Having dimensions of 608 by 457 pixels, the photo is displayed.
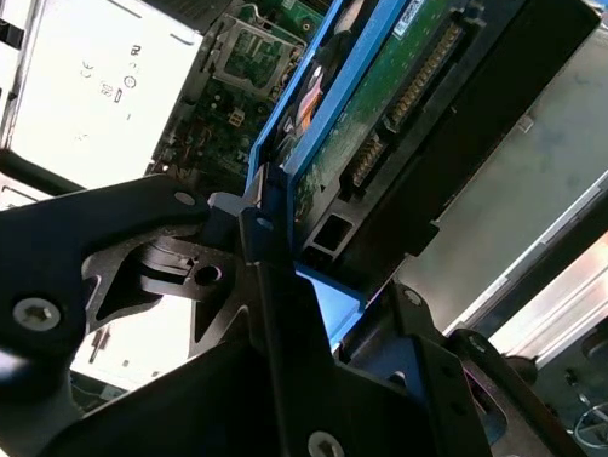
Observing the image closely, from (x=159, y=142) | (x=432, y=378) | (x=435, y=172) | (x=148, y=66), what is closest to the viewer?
(x=432, y=378)

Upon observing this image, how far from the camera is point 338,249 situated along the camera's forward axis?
0.13 metres

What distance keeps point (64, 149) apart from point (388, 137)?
22.8 cm

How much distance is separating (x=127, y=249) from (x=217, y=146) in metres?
0.34

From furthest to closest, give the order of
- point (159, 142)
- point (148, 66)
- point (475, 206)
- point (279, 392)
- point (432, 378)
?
point (475, 206), point (159, 142), point (148, 66), point (432, 378), point (279, 392)

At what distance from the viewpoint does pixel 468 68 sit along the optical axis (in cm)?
10.3

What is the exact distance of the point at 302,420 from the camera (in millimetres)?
70

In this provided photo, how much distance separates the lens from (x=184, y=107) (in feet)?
1.33

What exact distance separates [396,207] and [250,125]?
313 mm

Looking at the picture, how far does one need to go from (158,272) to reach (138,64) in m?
0.18

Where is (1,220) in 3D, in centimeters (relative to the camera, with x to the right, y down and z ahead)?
(-5.0, -0.1, 7.7)

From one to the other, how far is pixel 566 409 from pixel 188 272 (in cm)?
201.9

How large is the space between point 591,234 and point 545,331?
32.3cm

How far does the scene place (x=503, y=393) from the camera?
109mm

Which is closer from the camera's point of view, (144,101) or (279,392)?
(279,392)

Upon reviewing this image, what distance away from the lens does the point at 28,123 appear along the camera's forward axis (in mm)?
264

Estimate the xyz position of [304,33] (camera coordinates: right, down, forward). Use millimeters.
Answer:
(0, -151, 378)

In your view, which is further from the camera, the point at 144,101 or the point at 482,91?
the point at 144,101

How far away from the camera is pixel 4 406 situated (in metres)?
0.06

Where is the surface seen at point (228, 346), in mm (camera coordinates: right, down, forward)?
(-14, 21, 85)

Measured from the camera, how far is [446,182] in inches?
4.54

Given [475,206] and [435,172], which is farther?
[475,206]

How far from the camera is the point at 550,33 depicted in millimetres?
98
